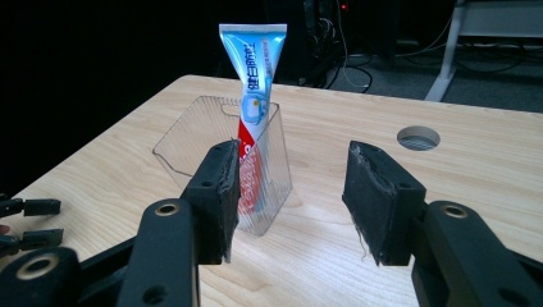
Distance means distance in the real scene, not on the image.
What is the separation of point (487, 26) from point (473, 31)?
0.173 ft

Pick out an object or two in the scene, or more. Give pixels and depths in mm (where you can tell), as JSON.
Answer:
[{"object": "clear ribbed plastic holder", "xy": [192, 137]}, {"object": "toothpaste tube", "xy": [254, 82], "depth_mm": 236}]

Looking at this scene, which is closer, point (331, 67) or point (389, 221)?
point (389, 221)

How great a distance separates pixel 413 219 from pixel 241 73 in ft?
0.634

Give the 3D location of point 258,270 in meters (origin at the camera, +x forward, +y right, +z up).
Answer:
(0.274, -0.013, -0.116)

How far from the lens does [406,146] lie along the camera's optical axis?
35.4 cm

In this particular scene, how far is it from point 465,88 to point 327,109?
4.425 ft

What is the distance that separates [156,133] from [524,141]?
0.534 meters

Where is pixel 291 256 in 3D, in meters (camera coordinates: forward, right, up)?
(0.277, 0.020, -0.103)

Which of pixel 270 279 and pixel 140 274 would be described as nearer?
pixel 140 274

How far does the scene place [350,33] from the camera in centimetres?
181.7

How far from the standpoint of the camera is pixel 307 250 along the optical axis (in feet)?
0.911

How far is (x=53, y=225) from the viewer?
391mm

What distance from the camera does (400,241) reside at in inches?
3.03

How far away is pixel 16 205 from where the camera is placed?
1.223 feet

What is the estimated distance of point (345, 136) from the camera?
38.9cm

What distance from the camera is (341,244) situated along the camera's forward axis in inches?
10.77

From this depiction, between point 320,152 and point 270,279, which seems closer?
point 270,279
